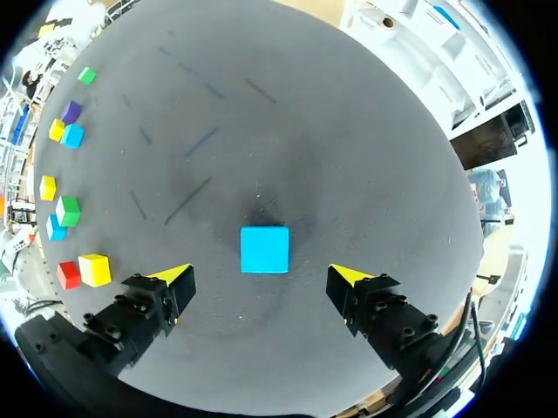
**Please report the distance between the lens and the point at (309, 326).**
Maybe 136 mm.

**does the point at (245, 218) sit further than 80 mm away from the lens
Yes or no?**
Yes

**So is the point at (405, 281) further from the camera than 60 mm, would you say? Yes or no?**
Yes

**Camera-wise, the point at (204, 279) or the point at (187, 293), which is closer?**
Looks like the point at (187, 293).

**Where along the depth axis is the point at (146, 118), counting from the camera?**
Maybe 156 mm.

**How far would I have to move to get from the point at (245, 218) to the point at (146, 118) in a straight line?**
Best guess: 157 mm.

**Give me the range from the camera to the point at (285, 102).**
I'd say 153 mm.

